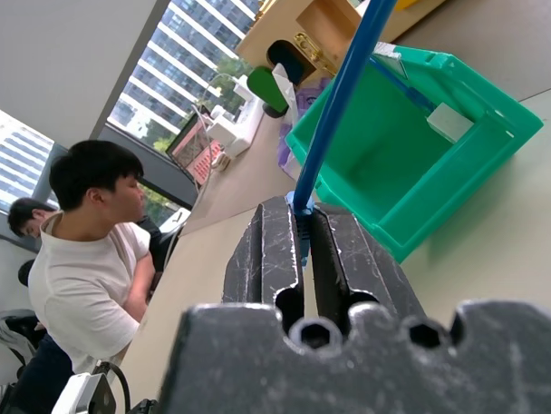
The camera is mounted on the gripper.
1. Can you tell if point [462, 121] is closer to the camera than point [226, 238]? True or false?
True.
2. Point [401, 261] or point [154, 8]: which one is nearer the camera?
Point [401, 261].
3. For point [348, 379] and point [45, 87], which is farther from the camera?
Point [45, 87].
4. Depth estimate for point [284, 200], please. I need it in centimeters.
~9.0 centimetres.
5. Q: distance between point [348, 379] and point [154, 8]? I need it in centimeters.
~101.7 centimetres.
